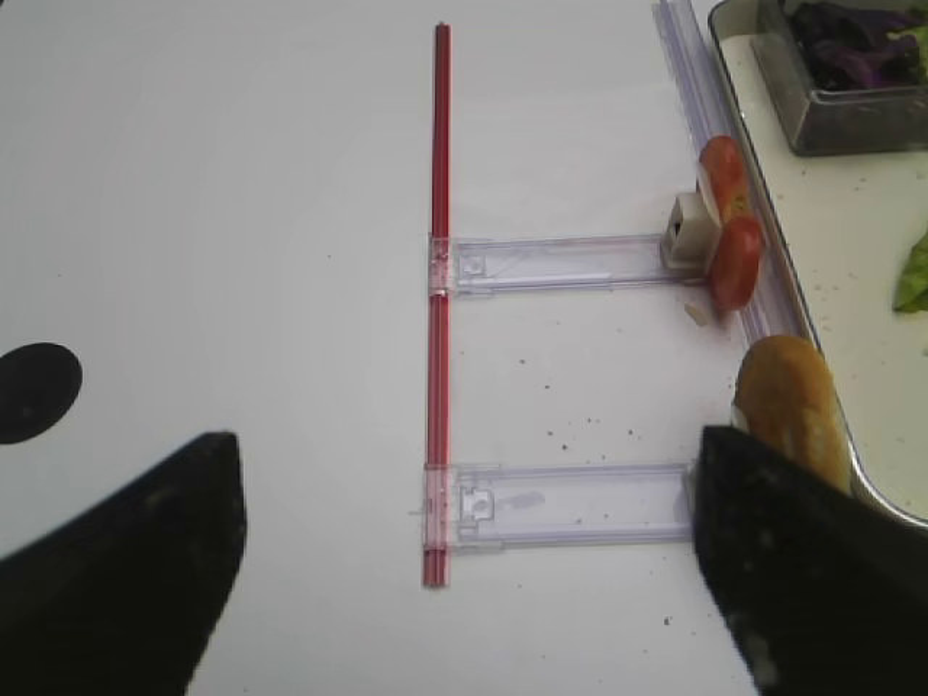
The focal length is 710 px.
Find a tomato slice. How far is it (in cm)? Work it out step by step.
Location: (735, 264)
Edge pixels: (726, 310), (744, 216)
Size in the image = √((744 − 726)² + (310 − 216)²) = 96 px
Real size ≈ 4.7 cm
Distance from the camera = focal length × real size / size in the image = 710 × 4.7 / 96 = 34.8 cm
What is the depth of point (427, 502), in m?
0.34
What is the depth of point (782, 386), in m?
0.27
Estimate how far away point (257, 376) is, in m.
0.38
